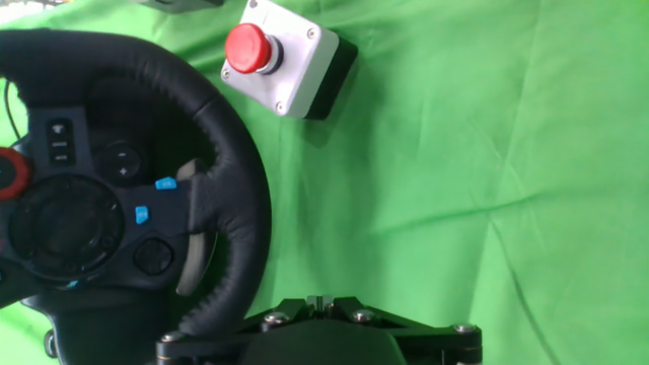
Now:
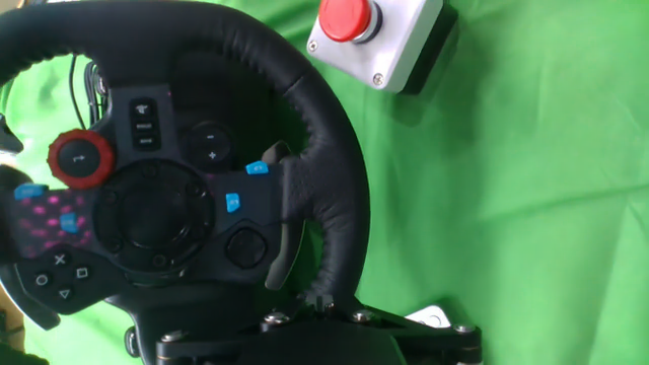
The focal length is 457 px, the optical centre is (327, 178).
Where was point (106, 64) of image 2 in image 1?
[26, 87]
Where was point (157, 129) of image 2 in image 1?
[72, 147]
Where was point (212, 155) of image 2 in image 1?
[123, 171]
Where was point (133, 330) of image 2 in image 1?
[52, 332]
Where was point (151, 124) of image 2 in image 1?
[66, 142]
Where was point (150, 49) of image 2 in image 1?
[66, 75]
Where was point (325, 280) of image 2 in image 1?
[226, 286]
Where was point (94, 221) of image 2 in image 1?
[9, 230]
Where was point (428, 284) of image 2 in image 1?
[331, 287]
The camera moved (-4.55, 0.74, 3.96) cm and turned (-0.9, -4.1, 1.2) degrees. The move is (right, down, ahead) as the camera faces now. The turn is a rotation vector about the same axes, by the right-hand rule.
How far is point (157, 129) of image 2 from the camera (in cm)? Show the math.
Match in image 1: (72, 147)
Lens distortion: small
Corrected for the turn = (72, 147) rotated by (0.9, 4.1, -1.2) degrees = (112, 146)
Shift in x = 112 − 157 = -45 px
Pixels from centre = 112 − 327 = -215 px
Depth = (focal length × move right − pixels from centre × move ahead) ÷ shift = (457 × (-4.55) − (-215) × 3.96) ÷ (-45) = (-2079.35 − (-851.4)) ÷ (-45) = -1227.95 ÷ (-45) = 27.3 cm
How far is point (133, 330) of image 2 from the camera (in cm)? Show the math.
Match in image 1: (52, 332)
Lens distortion: small
Corrected for the turn = (52, 332) rotated by (0.9, 4.1, -1.2) degrees = (99, 323)
Shift in x = 99 − 133 = -34 px
Pixels from centre = 99 − 327 = -228 px
Depth = (focal length × move right − pixels from centre × move ahead) ÷ shift = (457 × (-4.55) − (-228) × 3.96) ÷ (-34) = (-2079.35 − (-902.88)) ÷ (-34) = -1176.47 ÷ (-34) = 34.6 cm
